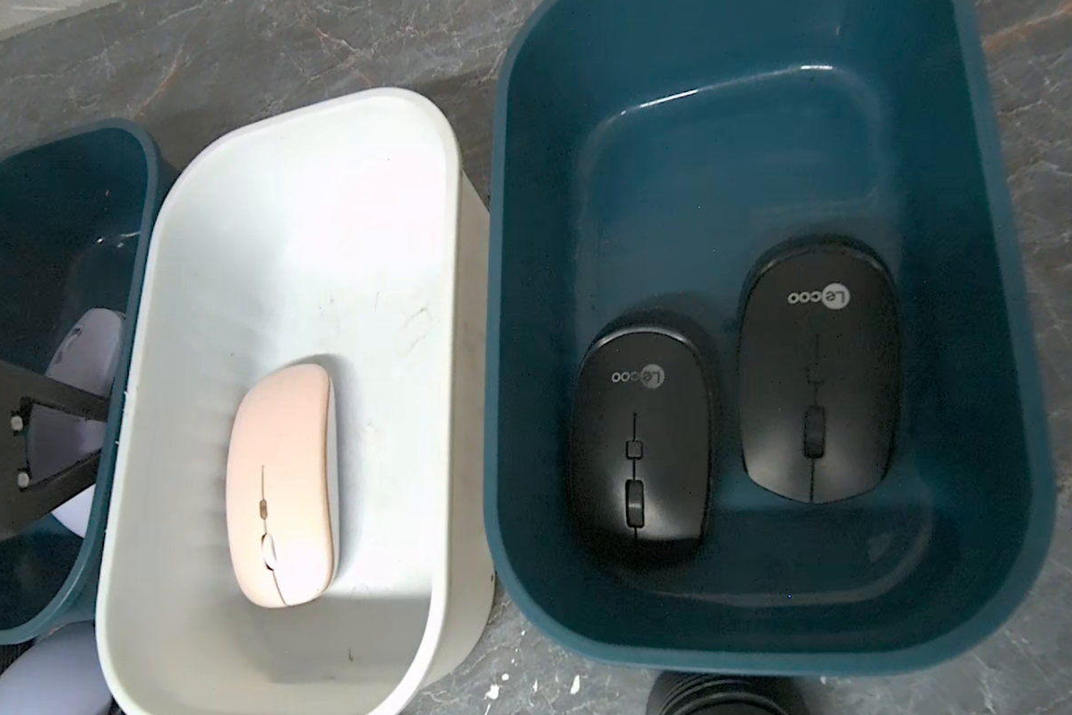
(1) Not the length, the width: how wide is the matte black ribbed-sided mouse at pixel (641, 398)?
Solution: approximately 2.1 inches
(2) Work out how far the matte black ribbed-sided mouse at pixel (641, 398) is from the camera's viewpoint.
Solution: approximately 9.0 inches
